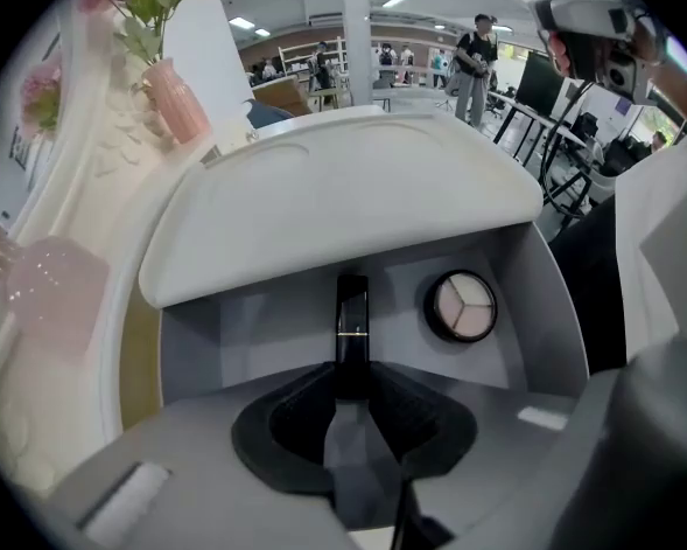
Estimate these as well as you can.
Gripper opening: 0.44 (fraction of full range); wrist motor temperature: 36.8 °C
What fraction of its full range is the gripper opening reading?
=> The gripper opening reads 0.44 of its full range.
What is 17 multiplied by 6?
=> 102
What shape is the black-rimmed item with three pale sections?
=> Round
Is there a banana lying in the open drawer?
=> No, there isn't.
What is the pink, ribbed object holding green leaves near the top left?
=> A vase
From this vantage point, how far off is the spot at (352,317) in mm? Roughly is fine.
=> 102 millimeters
